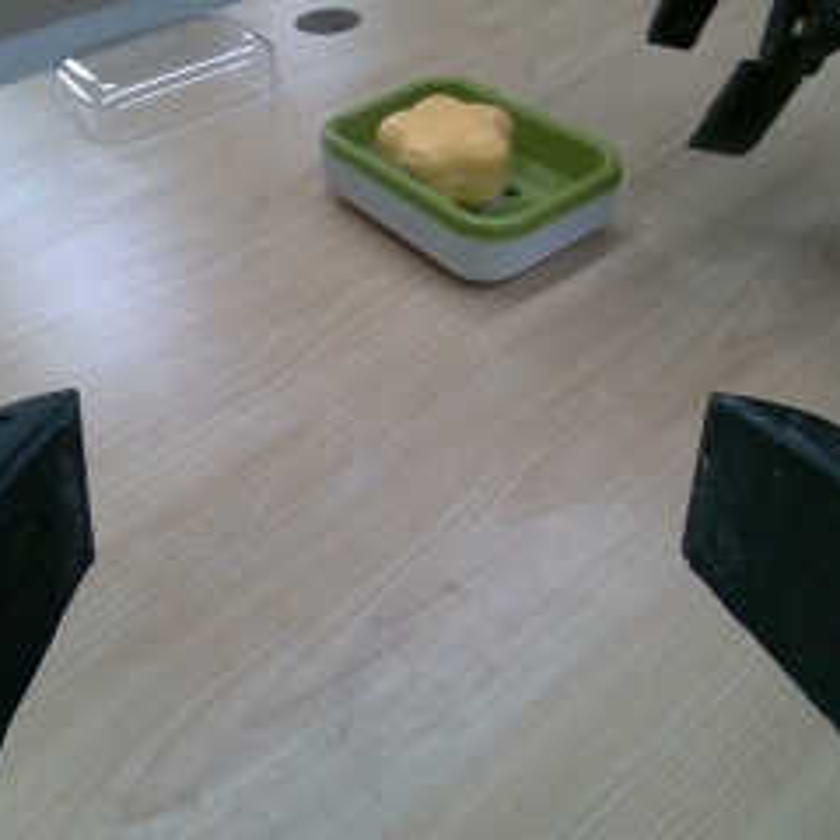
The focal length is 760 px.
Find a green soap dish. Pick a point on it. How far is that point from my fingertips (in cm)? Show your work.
Where the fingertips would meet: at (379, 433), depth ≈ 11.2 cm
Green soap dish: at (488, 243), depth ≈ 32.3 cm
Ahead = object depth − fingertip depth = 32.3 − 11.2 = 21.1 cm
Right of the fingertips ≈ 6.5 cm
Down from the fingertips ≈ -7.7 cm
Distance = √(ahead² + right² + down²) = √(21.1² + 6.5² + (-7.7)²) = 23.4 cm
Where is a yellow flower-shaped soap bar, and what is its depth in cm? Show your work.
Position in the image: (442, 138)
Edge pixels: (378, 130), (510, 163)
Apparent size = √((510 − 378)² + (163 − 130)²) = 136 px
True size ≈ 6.5 cm
Depth = focal length × true size / apparent size = 760 × 6.5 / 136 = 36.3 cm
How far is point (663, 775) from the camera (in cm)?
20.4
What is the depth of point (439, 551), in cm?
25.5
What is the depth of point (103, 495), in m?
0.283
